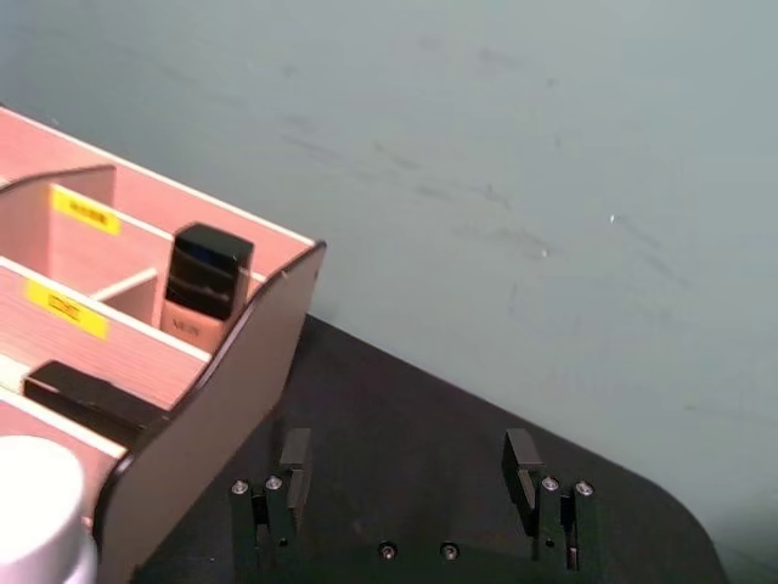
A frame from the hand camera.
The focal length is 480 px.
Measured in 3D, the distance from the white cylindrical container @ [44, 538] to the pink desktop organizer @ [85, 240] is 0.242 metres.
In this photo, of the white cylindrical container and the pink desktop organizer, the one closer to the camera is the white cylindrical container.
